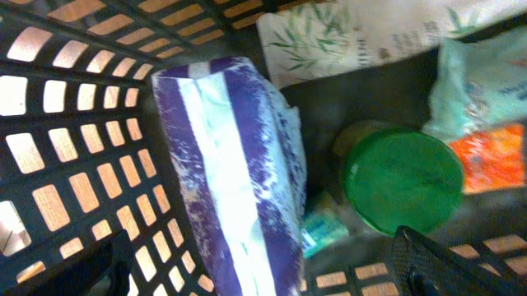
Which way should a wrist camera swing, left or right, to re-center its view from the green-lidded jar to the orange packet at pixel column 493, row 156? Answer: right
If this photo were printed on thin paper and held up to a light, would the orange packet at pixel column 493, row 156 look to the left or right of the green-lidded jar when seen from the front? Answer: right
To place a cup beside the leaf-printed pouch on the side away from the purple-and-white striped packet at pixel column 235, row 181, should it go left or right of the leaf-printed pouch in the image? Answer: right
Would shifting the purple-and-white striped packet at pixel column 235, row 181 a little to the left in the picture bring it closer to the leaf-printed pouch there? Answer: no
